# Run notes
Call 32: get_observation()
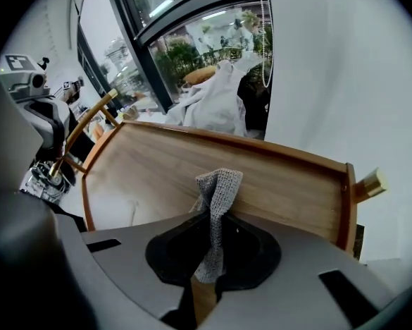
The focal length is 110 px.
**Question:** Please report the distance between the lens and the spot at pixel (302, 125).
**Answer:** approx. 189 mm

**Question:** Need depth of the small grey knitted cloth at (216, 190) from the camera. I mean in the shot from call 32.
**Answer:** approx. 98 mm

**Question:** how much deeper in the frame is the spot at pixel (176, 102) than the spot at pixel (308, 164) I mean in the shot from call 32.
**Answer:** approx. 828 mm

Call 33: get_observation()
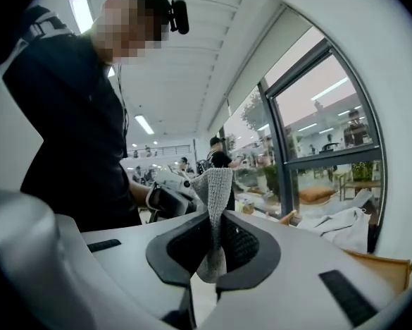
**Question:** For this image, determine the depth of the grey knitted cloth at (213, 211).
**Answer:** approx. 94 mm

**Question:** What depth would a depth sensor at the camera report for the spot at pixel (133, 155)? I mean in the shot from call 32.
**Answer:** approx. 223 mm

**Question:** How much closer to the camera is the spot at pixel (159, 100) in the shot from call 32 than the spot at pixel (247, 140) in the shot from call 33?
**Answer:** 849 mm

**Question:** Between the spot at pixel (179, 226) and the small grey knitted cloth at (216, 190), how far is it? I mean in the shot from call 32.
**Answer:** approx. 45 mm

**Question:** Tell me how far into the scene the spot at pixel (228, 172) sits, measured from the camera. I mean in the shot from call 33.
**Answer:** approx. 98 mm

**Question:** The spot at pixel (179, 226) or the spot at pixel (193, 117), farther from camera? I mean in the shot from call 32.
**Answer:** the spot at pixel (193, 117)

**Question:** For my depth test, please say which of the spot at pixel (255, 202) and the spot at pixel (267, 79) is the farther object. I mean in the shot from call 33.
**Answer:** the spot at pixel (255, 202)

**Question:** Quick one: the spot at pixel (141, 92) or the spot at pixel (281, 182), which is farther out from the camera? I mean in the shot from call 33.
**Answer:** the spot at pixel (141, 92)

